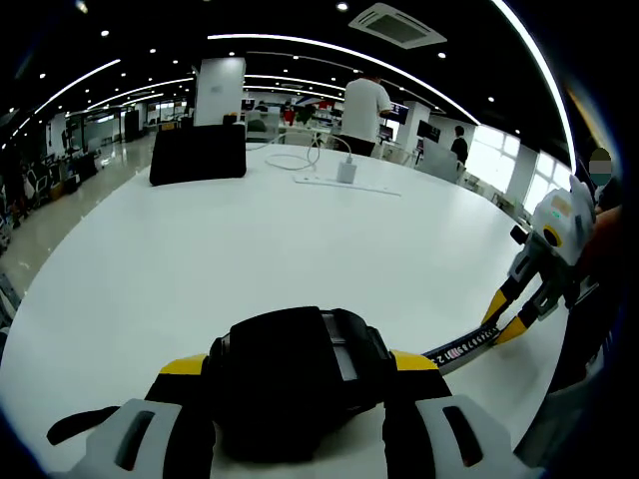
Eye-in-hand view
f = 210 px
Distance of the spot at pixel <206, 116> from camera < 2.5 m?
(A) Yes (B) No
B
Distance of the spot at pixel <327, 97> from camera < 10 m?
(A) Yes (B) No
A
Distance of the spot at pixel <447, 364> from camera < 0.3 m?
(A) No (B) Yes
B
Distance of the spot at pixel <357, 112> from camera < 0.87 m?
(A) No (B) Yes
A
